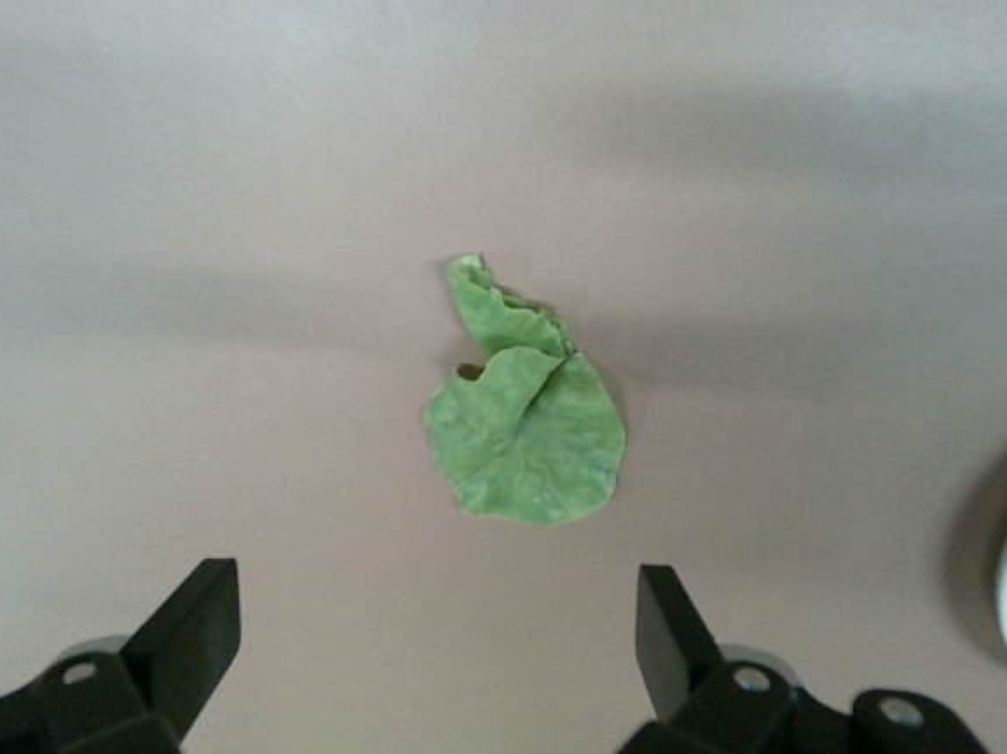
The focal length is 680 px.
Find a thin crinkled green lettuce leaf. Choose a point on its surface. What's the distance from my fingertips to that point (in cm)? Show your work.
Where the fingertips would meet: pixel (439, 598), depth ≈ 16.4 cm
Thin crinkled green lettuce leaf: pixel (529, 431), depth ≈ 35.1 cm
Forward = object depth - fingertip depth = 35.1 - 16.4 = 18.7 cm
Right of the fingertips ≈ 3.5 cm
Down from the fingertips ≈ -1.6 cm
Distance = √(forward² + right² + down²) = √(18.7² + 3.5² + (-1.6)²) = 19.1 cm
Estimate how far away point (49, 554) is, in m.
0.421
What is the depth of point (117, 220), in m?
0.334
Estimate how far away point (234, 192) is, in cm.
32.3
